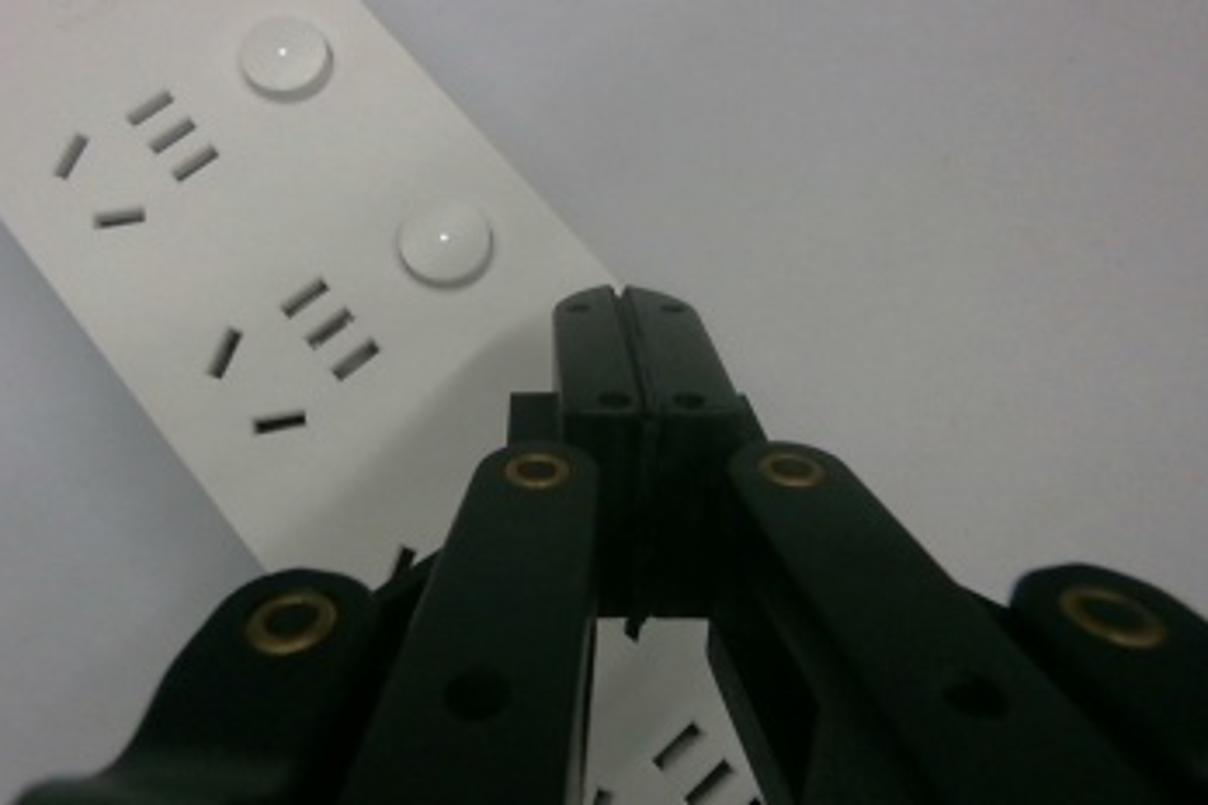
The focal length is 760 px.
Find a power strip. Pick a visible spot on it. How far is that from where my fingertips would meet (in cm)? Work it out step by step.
Where the fingertips would meet: at (633, 402), depth ≈ 11.2 cm
Power strip: at (303, 255), depth ≈ 11.8 cm
Ahead = object depth - fingertip depth = 11.8 - 11.2 = 0.6 cm
Right of the fingertips ≈ -5.1 cm
Down from the fingertips ≈ -2.3 cm
Straight-line distance = √(ahead² + right² + down²) = √(0.6² + (-5.1)² + (-2.3)²) = 5.6 cm
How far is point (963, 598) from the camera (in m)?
0.06
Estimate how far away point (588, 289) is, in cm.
11.9
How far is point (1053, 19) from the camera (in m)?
0.18
